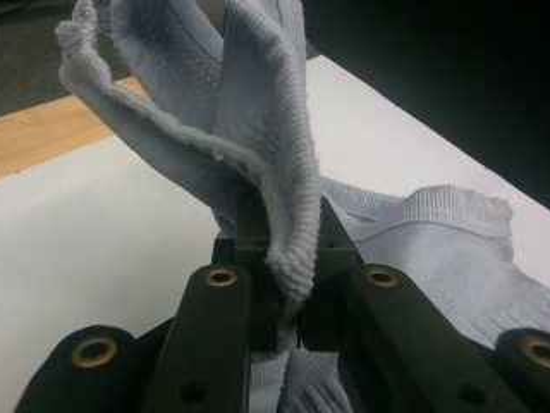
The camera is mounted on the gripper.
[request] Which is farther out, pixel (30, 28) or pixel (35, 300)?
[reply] Pixel (30, 28).
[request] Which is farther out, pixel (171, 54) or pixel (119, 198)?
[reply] Pixel (119, 198).
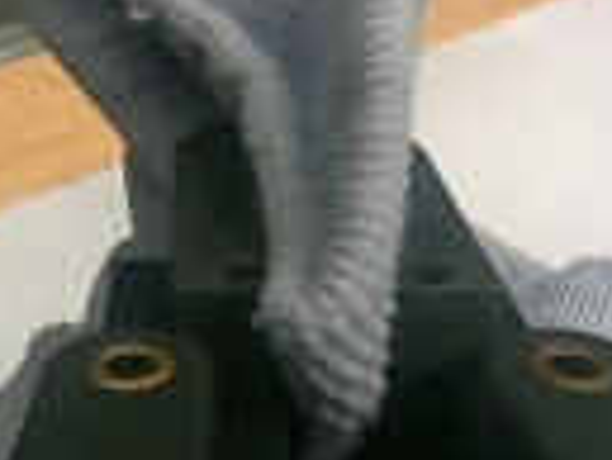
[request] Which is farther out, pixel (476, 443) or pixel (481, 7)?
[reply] Pixel (481, 7).
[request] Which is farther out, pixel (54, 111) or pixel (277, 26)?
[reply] Pixel (54, 111).
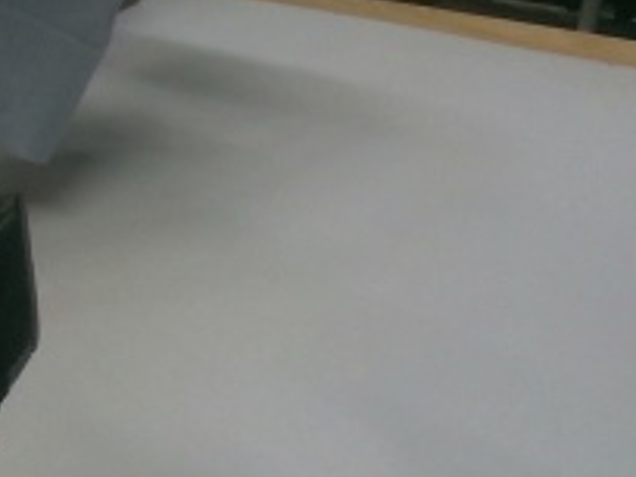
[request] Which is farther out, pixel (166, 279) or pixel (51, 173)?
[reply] Pixel (51, 173).
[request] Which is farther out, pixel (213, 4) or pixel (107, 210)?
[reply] Pixel (213, 4).
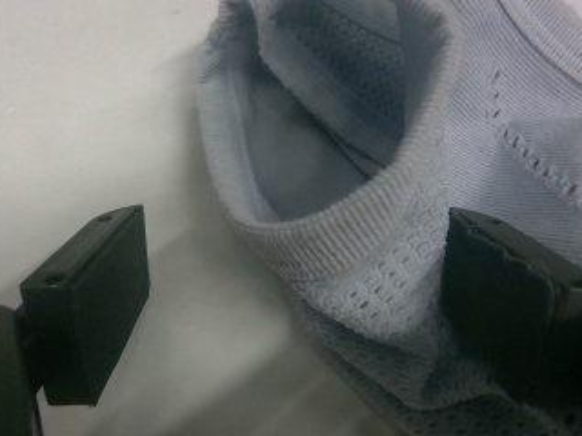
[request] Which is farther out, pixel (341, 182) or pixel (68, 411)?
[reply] Pixel (341, 182).
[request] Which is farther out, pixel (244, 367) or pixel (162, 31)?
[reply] Pixel (162, 31).
